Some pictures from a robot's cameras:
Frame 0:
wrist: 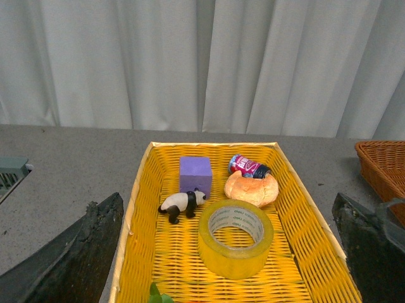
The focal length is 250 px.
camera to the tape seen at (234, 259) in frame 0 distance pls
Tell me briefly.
Approximately 333 mm.
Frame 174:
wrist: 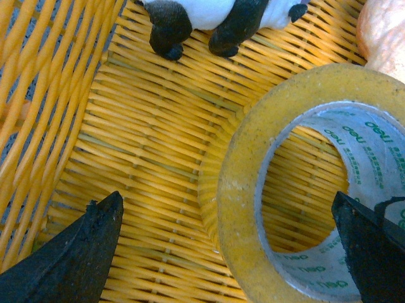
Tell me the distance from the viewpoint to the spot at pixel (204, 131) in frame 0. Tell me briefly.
About 725 mm.
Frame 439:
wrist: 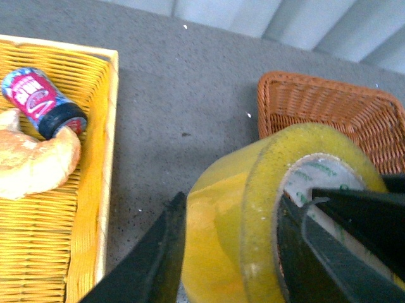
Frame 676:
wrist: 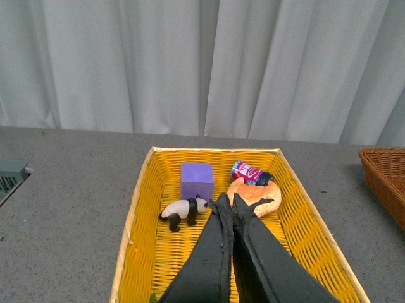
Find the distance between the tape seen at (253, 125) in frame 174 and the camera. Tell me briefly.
Around 94 mm.
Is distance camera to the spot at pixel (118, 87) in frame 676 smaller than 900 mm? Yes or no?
yes
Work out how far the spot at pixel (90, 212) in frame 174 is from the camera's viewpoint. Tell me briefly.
83 mm, roughly.
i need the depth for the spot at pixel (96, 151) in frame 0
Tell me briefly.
Around 622 mm.
